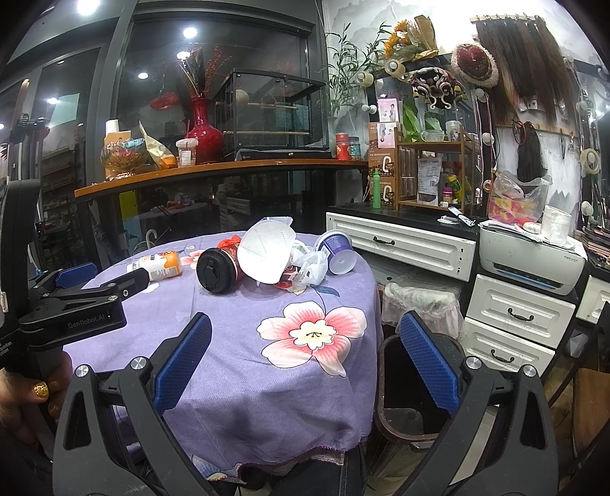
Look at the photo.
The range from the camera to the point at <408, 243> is 0.87 meters.
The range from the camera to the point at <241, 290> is 0.44 meters.
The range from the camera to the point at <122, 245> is 1.02 meters.
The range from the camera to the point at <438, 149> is 0.86 meters.
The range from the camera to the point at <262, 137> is 1.11 meters.
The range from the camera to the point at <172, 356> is 0.08 meters.
